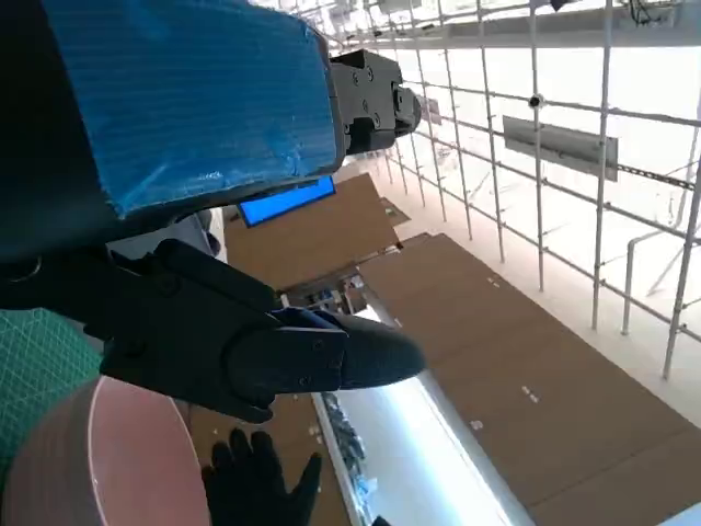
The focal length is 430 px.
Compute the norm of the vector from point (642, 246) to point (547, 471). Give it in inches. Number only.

73.8

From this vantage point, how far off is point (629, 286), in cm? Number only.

316.1

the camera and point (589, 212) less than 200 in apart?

Yes.

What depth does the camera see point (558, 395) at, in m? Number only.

2.468

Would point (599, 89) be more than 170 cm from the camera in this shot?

Yes.

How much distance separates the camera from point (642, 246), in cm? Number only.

306.9

